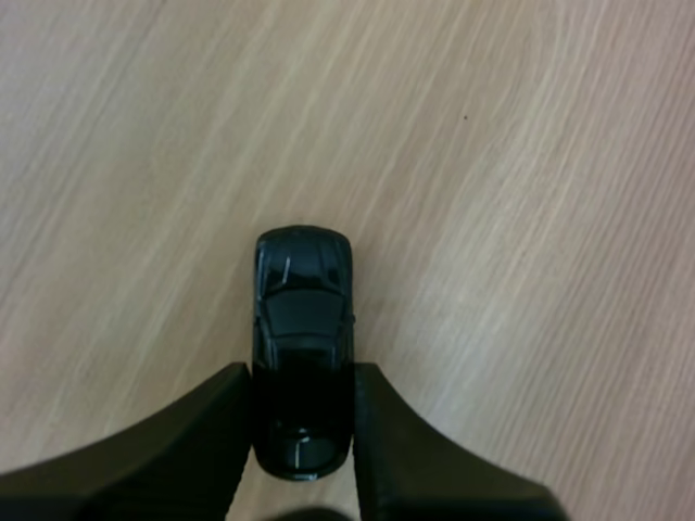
The camera is separated from the spot at pixel <227, 23> by 12.7 centimeters.
Seen from the camera, the small black toy car @ <302, 327> lies at a depth of 10.6 centimeters.
Looking at the spot at pixel <177, 27> and the spot at pixel <101, 464>, the camera sits closer to the spot at pixel <101, 464>.
In this image, the depth of the spot at pixel <199, 93> is roughly 12.6 centimeters.
The depth of the spot at pixel <622, 426> is 14.5 centimeters.
The distance from the camera to the spot at pixel <617, 456> comes out to 14.5 centimeters.
The spot at pixel <571, 147> sits 14.2 centimeters from the camera.
